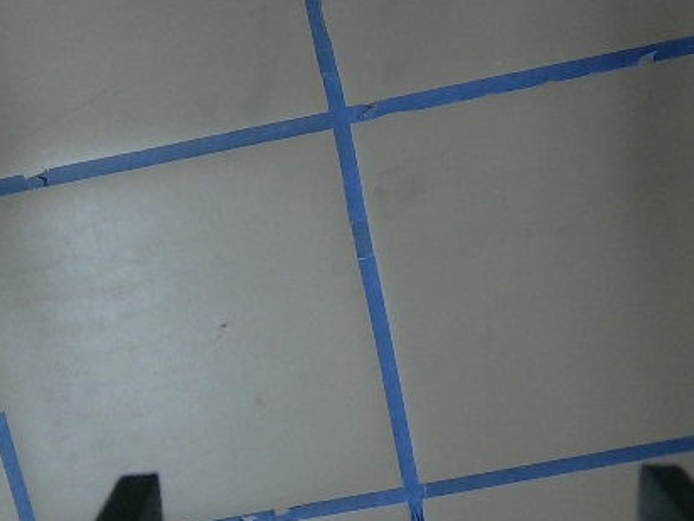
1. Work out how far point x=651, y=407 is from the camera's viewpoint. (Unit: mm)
roughly 492 millimeters
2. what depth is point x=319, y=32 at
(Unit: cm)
roughly 44.1 centimeters
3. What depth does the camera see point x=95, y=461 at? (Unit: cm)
roughly 50.5 centimeters
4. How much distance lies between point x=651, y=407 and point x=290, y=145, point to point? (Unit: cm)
roughly 27.2 centimeters
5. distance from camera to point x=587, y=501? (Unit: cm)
roughly 50.7 centimeters
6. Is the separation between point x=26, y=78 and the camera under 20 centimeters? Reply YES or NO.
NO
